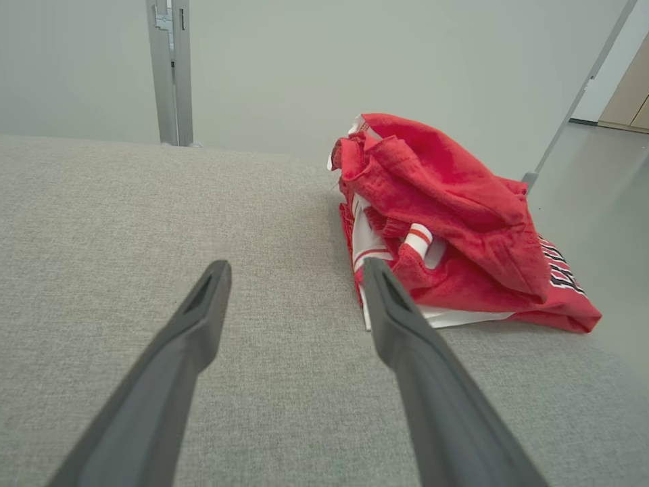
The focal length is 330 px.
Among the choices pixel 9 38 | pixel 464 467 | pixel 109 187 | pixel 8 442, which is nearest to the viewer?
pixel 464 467

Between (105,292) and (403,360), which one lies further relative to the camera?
(105,292)

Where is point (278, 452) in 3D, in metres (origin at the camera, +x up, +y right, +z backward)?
(-0.102, -0.022, -0.159)

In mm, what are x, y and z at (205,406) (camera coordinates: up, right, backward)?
(-84, -61, -165)

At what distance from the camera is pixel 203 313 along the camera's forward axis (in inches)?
3.21

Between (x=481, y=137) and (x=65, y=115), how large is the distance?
888 millimetres

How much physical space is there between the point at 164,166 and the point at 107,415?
0.338m

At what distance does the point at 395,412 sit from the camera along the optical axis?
0.190m

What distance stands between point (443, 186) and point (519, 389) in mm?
137

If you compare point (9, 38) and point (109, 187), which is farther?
point (9, 38)

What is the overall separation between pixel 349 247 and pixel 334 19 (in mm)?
557

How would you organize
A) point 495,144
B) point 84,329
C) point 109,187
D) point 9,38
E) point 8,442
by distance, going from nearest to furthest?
point 8,442 < point 84,329 < point 109,187 < point 9,38 < point 495,144

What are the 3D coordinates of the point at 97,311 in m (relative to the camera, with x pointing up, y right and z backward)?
(-0.042, -0.138, -0.186)

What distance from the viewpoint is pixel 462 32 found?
67.1 centimetres

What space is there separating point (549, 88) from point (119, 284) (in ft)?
2.822

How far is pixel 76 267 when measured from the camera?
0.207 meters

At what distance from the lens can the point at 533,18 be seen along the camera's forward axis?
65.4cm

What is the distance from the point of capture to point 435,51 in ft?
2.258

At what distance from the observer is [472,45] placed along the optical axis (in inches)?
26.89

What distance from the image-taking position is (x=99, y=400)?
5.97 inches

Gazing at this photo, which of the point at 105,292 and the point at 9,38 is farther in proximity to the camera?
the point at 9,38

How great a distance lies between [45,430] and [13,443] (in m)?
0.013

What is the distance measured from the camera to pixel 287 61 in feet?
2.183
